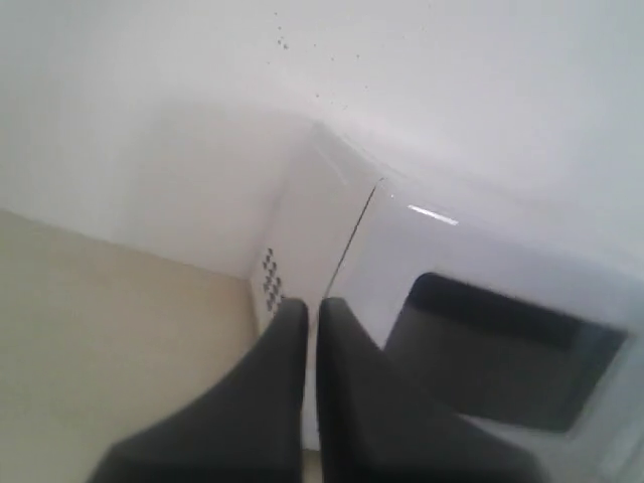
Operator: depth of the spot at pixel (232, 242) relative to the spot at pixel (98, 373), how much more
Robot: 25.3 centimeters
Operator: distance from camera to the spot at pixel (185, 107)?
Robot: 61.8 centimeters
Operator: How do the spot at pixel (561, 393) and the spot at pixel (162, 297) compare, which is closer to the camera?
Robot: The spot at pixel (561, 393)
Operator: Which of the spot at pixel (555, 81) or the spot at pixel (620, 303) is the shorter distance from the camera?
Robot: The spot at pixel (620, 303)
